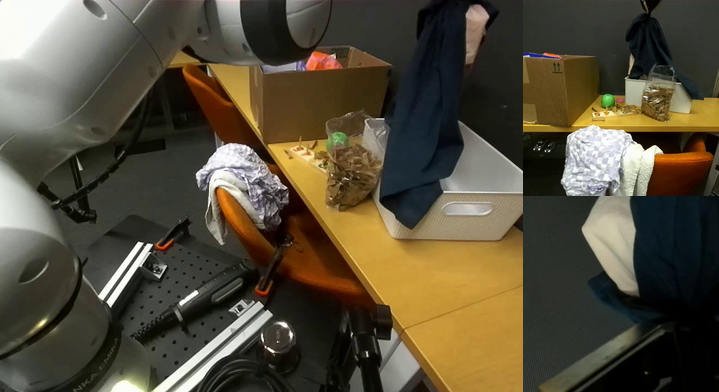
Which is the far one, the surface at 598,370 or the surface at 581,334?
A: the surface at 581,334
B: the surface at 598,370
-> A: the surface at 581,334
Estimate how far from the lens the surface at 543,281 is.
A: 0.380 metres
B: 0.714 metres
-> A: 0.380 metres
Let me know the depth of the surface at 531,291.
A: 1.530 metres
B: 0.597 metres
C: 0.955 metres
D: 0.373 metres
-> D: 0.373 metres
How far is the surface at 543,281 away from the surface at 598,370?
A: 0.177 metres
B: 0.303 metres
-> B: 0.303 metres
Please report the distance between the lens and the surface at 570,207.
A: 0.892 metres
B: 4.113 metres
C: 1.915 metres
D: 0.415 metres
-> D: 0.415 metres
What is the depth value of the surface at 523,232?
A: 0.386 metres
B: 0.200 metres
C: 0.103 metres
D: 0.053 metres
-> A: 0.386 metres
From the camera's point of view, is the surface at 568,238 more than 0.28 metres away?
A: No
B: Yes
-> B: Yes
